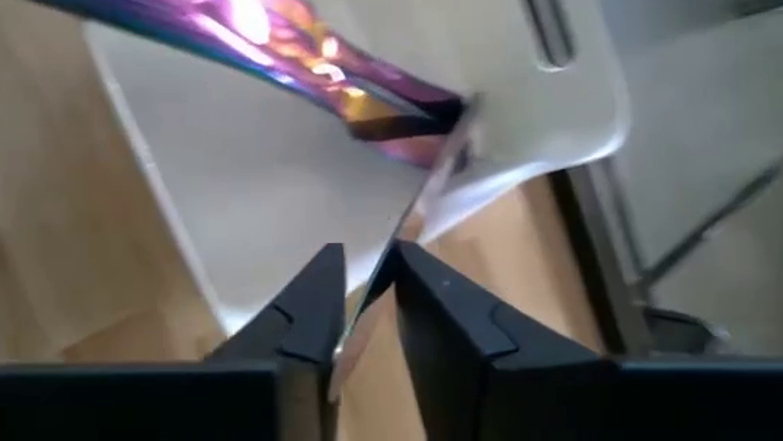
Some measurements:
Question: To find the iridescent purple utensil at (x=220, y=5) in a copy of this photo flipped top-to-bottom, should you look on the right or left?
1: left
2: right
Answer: 1: left

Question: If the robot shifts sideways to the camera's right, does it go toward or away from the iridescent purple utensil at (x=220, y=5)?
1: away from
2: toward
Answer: 1: away from

